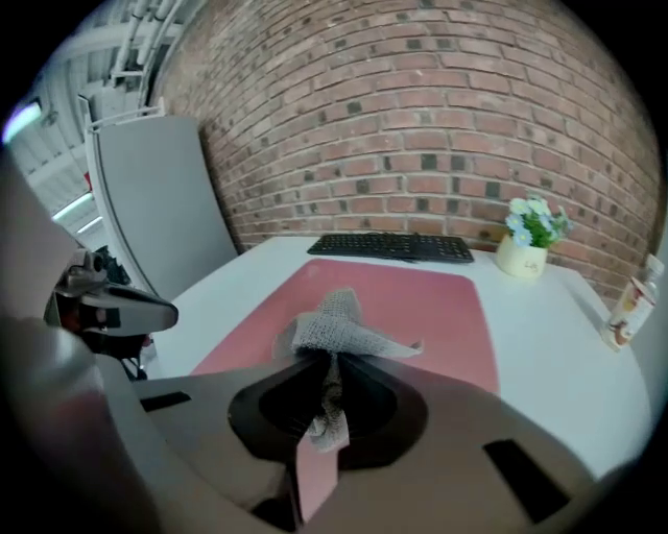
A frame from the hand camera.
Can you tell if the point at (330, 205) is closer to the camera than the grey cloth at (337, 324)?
no
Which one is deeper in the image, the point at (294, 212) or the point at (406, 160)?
the point at (294, 212)
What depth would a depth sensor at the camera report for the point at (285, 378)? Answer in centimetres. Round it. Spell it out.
six centimetres
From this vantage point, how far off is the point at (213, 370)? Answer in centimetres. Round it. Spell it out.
eighteen centimetres
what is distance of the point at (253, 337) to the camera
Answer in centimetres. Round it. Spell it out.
twenty-three centimetres
